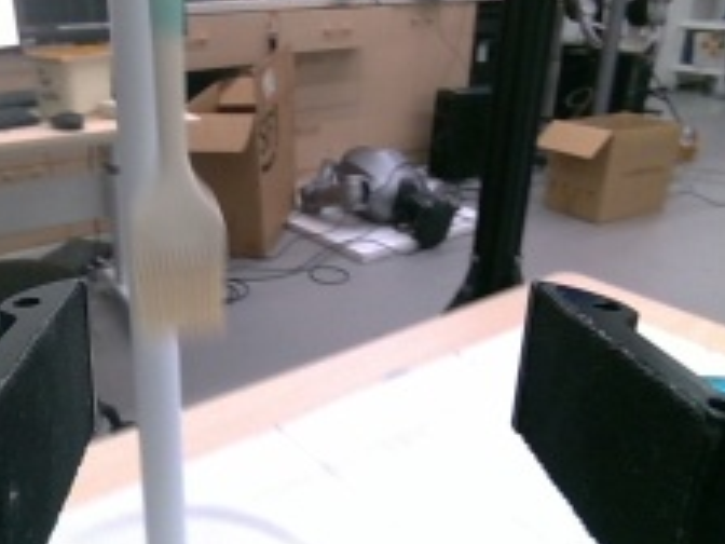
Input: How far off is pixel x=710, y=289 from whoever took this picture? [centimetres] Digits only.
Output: 240.0
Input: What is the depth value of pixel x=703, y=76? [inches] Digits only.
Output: 222.8
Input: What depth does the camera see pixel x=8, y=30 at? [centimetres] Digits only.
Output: 158.6
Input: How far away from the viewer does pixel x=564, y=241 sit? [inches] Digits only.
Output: 108.7
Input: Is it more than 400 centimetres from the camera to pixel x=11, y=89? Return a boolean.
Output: False
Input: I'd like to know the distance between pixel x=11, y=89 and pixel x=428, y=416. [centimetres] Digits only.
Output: 185.2
